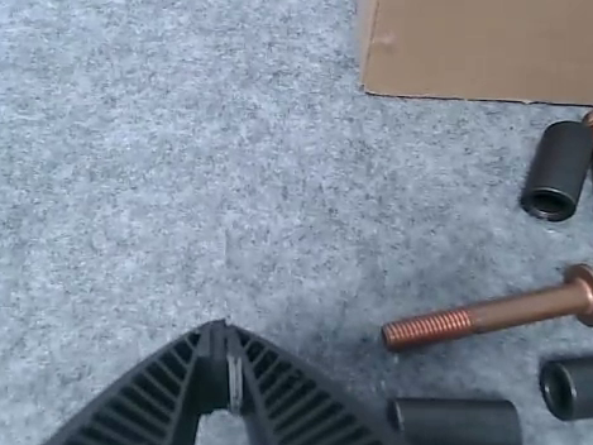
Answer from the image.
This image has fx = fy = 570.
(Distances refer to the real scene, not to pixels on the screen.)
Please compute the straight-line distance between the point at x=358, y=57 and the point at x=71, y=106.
Approx. 0.124 metres.
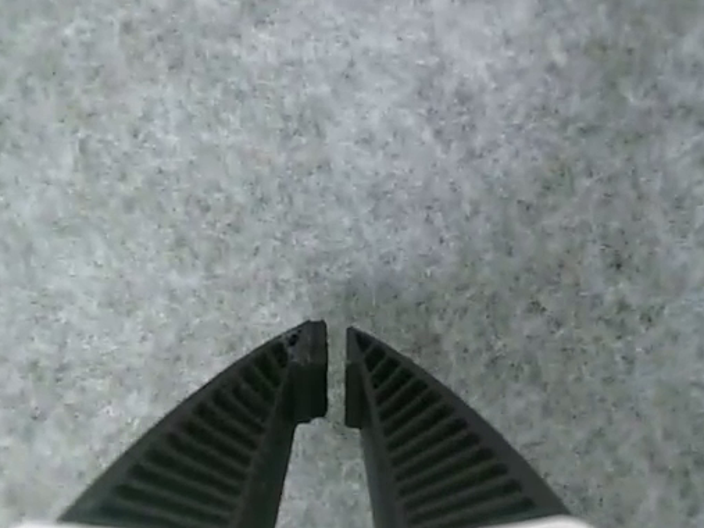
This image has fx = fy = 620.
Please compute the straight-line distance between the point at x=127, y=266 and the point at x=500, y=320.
Approx. 0.084 metres.
